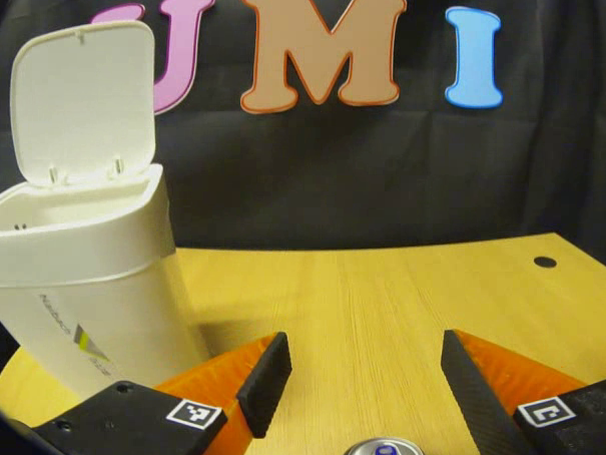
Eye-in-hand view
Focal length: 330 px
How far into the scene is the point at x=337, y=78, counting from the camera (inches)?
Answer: Its depth is about 22.3 in.
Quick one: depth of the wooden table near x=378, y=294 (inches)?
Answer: About 19.2 in from the camera.
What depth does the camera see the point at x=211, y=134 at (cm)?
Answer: It's about 61.3 cm away.
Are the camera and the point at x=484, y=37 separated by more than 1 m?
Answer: No
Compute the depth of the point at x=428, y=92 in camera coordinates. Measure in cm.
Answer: The camera is 57.1 cm from the point at x=428, y=92.
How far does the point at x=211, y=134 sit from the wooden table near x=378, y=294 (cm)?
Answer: It comes to 47.2 cm.
